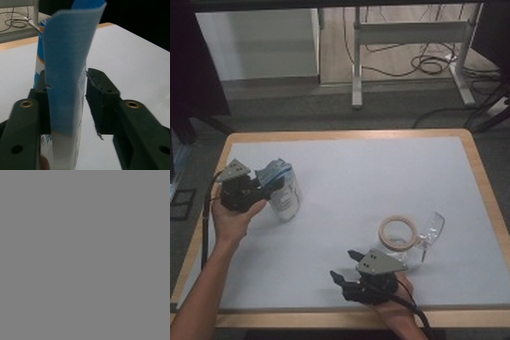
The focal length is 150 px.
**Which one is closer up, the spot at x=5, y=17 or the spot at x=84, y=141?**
The spot at x=84, y=141 is closest.

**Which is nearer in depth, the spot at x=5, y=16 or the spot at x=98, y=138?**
It's the spot at x=98, y=138.

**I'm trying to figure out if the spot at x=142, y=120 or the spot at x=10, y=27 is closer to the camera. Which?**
It's the spot at x=142, y=120.

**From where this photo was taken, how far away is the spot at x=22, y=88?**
That's 26.2 centimeters.

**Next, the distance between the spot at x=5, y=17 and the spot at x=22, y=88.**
Looks like 205.4 centimeters.

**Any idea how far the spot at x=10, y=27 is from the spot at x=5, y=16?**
roughly 31.9 centimeters

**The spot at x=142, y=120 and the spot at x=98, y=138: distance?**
It comes to 18.0 centimeters.

